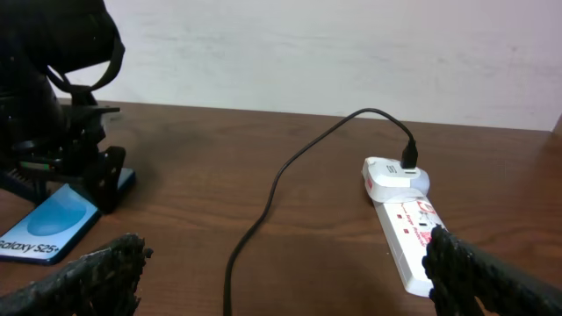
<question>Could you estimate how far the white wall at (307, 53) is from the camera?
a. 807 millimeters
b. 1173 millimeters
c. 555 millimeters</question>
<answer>c.</answer>
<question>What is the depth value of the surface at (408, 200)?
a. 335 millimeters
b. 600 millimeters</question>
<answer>a.</answer>
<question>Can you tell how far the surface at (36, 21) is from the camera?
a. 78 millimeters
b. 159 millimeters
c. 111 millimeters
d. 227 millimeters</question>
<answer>d.</answer>
